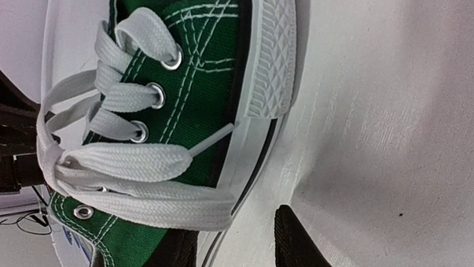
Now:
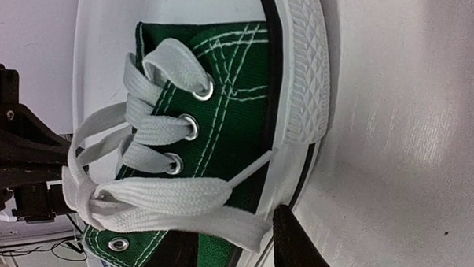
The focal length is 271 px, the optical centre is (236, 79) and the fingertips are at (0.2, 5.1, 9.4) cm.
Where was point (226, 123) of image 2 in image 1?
[192, 93]
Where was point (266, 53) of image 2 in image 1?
[235, 27]
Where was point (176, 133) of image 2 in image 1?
[143, 101]
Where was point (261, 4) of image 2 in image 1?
out of view
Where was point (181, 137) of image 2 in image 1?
[148, 105]
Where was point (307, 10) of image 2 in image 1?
out of view
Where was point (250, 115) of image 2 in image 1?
[215, 86]
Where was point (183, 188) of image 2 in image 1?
[146, 153]
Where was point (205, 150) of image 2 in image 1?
[170, 119]
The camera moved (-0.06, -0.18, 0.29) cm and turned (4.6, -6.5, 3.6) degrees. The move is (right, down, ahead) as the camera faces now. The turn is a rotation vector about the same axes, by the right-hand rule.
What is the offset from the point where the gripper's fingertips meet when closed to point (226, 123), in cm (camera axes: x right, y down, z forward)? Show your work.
In image 1: (192, 93)
Lens distortion: small
Corrected for the turn = (192, 93) rotated by (-4.6, 6.5, -3.6) degrees = (225, 116)
Parallax in y = 116 - 123 = -7 px, too small to triangulate
Depth ~ 8.6 cm
Right of the camera = (x - centre x) * depth / focal length = (226 - 236) * 8.6 / 271 = -0.3 cm
Down from the camera = (y - centre y) * depth / focal length = (123 - 79) * 8.6 / 271 = 1.4 cm
From the fingertips = (right, down, depth) - fingertips = (-0.3, 1.4, 8.6) - (0.2, 5.1, 9.4) = (-0.5, -3.7, -0.8) cm
Would closing now pinch that exact spot? no
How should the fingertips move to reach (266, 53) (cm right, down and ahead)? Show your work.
In image 1: (235, 27)
Lens distortion: small
Corrected for the turn = (235, 27) rotated by (-4.6, 6.5, -3.6) degrees = (263, 48)
Parallax in y = 48 - 53 = -5 px, too small to triangulate
Depth ~ 7.8 cm
Right of the camera = (x - centre x) * depth / focal length = (266 - 236) * 7.8 / 271 = 0.9 cm
Down from the camera = (y - centre y) * depth / focal length = (53 - 79) * 7.8 / 271 = -0.7 cm
From the fingertips = (right, down, depth) - fingertips = (0.9, -0.7, 7.8) - (0.2, 5.1, 9.4) = (0.7, -5.8, -1.6) cm
Would closing now pinch that exact spot? no
